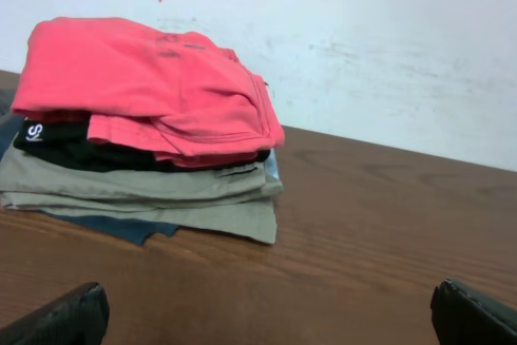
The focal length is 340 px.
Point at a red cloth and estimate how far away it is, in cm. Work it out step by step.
Position in the image: (171, 96)
Opposite edges: (28, 54), (279, 124)
Size in the image = sqrt((279 - 28)^2 + (124 - 54)^2) = 261 px
Physical size: about 23.0 cm
Distance = focal length * physical size / size in the image = 340 * 23.0 / 261 = 30.0 cm
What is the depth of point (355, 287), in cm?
32.6
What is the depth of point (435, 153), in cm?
62.4
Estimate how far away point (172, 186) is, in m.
0.328
